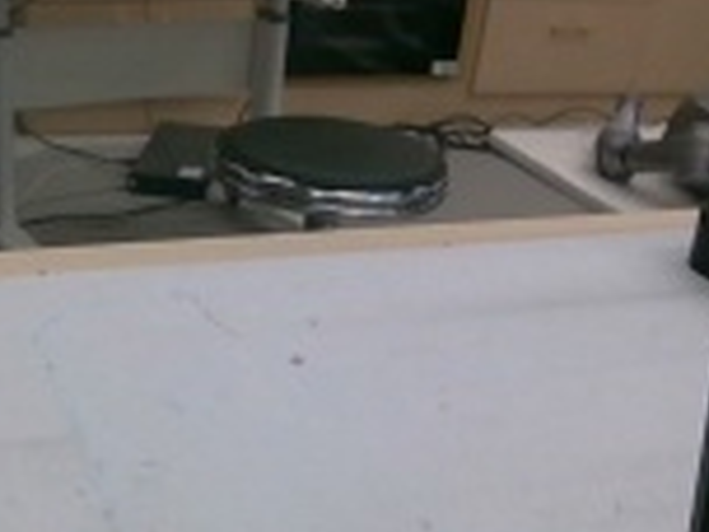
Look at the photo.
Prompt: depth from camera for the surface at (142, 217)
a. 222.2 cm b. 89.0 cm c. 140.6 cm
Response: a

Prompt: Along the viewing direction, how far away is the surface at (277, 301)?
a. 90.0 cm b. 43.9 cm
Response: b

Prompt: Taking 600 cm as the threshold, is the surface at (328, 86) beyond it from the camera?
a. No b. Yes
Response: a

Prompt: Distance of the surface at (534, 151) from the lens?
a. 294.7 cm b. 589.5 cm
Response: a

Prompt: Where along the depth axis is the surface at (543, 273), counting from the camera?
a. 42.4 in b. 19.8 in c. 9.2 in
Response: b

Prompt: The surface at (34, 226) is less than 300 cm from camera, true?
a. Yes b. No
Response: a

